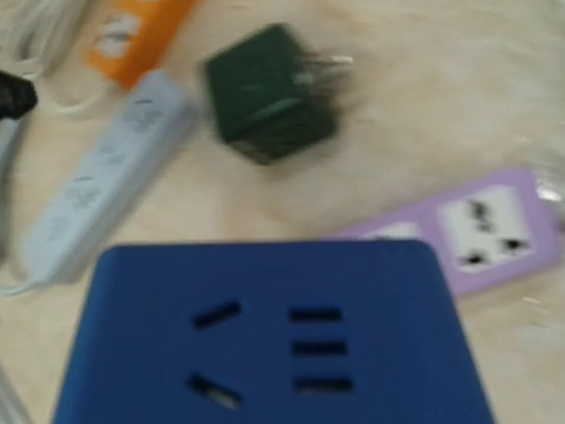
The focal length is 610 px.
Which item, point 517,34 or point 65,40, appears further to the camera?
point 65,40

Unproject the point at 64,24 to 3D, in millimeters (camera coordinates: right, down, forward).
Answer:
(-185, -160, 490)

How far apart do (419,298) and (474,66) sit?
26.9cm

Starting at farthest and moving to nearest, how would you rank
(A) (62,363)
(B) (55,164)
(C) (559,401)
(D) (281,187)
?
1. (B) (55,164)
2. (A) (62,363)
3. (D) (281,187)
4. (C) (559,401)

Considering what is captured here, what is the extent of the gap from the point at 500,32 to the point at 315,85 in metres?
0.11

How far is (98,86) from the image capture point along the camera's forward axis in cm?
47.1

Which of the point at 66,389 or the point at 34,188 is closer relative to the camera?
the point at 66,389

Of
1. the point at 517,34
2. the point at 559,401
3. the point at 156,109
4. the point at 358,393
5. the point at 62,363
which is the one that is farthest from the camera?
the point at 62,363

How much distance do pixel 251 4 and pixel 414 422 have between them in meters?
0.38

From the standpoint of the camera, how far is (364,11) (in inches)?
14.52

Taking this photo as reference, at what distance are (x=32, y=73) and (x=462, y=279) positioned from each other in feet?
1.31

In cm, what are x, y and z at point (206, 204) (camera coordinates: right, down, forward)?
(-5.0, -0.5, 39.6)

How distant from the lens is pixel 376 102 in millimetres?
352

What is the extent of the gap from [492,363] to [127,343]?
0.25 meters

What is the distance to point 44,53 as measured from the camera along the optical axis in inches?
19.23

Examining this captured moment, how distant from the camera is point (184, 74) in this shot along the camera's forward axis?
16.88 inches

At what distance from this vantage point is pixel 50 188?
0.47m

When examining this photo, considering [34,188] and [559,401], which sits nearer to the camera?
[559,401]

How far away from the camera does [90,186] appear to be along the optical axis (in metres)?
0.41

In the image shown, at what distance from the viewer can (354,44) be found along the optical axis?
367mm

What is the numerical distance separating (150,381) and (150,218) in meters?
0.35

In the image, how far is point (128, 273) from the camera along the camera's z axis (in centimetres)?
9.3

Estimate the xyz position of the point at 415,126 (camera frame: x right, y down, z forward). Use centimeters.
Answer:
(7.5, -4.8, 33.8)
